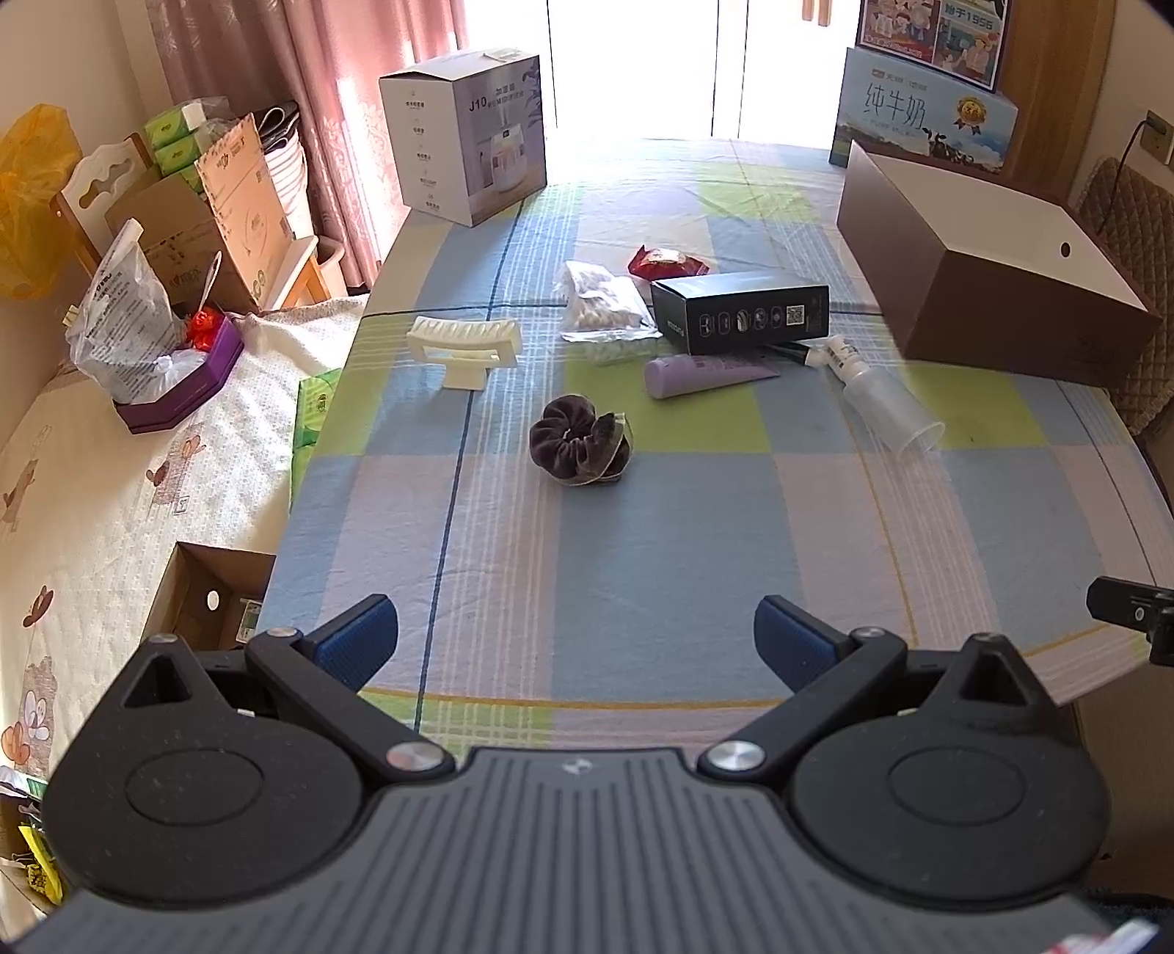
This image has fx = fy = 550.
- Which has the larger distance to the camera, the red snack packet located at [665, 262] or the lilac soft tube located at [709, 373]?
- The red snack packet.
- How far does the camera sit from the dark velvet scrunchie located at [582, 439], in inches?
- ~13.6 in.
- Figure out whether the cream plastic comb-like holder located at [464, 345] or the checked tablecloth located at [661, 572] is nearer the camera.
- The checked tablecloth.
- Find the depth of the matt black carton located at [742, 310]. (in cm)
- ~39.1 cm.
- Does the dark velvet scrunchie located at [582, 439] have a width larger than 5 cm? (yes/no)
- Yes.
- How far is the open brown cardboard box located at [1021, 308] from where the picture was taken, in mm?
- ~357 mm.
